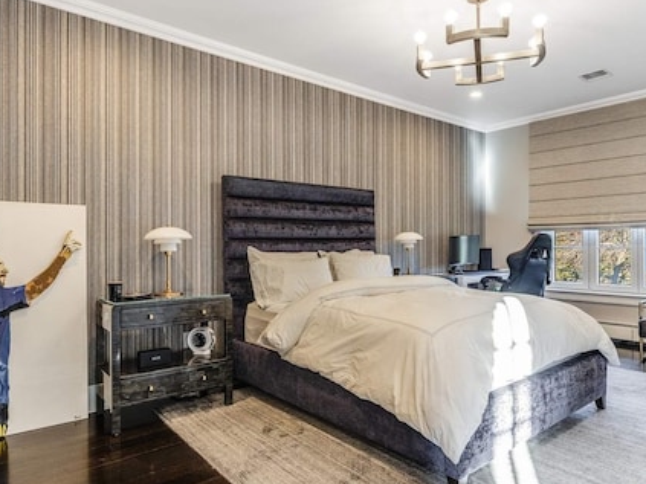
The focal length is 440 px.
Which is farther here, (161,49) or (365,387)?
(161,49)

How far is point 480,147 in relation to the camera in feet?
21.4

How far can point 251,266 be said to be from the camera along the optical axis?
3.87 m

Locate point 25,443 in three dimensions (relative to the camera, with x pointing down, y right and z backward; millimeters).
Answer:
(1256, -1842, -2786)

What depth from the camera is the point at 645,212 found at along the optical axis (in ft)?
16.0

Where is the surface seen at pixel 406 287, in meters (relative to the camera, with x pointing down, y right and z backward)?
(0.37, 0.68, -3.52)

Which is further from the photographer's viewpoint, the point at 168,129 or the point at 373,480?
the point at 168,129

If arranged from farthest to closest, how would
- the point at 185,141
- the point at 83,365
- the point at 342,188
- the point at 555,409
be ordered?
the point at 342,188
the point at 185,141
the point at 83,365
the point at 555,409

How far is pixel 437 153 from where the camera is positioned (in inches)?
233

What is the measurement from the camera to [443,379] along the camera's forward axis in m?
2.03

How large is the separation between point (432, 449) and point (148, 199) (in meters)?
2.78

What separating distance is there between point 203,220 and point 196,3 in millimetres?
1644

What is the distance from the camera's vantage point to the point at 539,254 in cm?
477

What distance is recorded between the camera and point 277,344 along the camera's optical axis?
3001 millimetres

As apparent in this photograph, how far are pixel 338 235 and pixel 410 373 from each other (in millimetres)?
2634

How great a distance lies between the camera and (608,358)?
2975mm

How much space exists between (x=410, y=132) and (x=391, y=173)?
2.14 feet

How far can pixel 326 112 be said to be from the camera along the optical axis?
15.6 feet

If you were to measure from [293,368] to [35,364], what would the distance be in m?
1.72

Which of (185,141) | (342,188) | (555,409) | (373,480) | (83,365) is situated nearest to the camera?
(373,480)

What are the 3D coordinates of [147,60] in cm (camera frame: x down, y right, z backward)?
(-143, -138, -363)

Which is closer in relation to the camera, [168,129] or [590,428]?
[590,428]

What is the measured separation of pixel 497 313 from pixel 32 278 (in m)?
2.99
